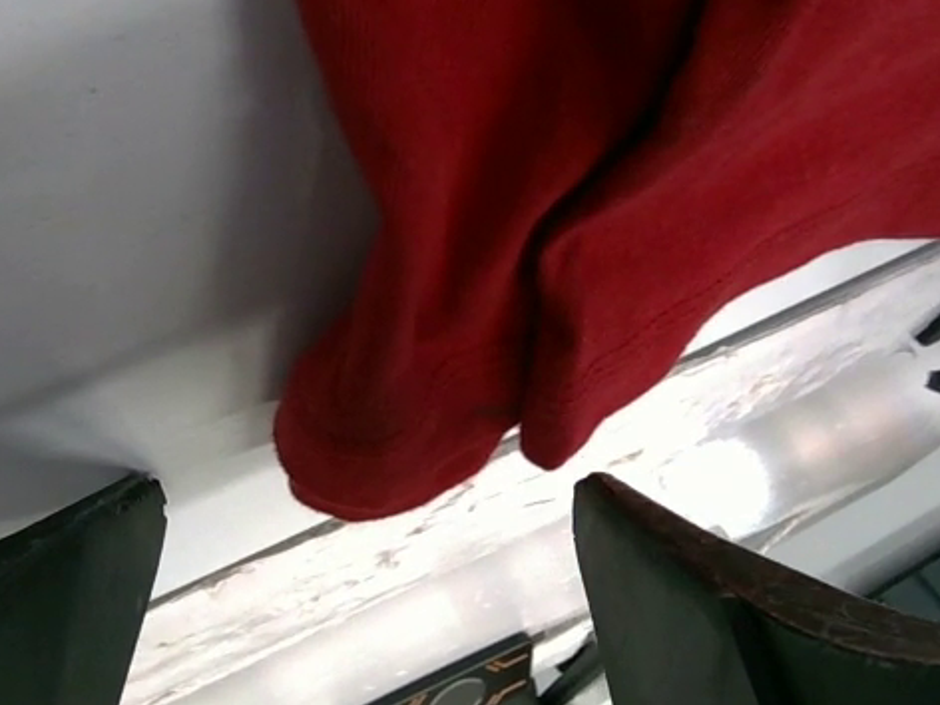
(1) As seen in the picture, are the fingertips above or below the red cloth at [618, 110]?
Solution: below
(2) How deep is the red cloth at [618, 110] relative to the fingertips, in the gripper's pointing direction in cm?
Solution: 0.7 cm
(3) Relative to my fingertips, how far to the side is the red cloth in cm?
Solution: 3.5 cm right
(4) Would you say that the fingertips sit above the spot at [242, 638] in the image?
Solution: yes
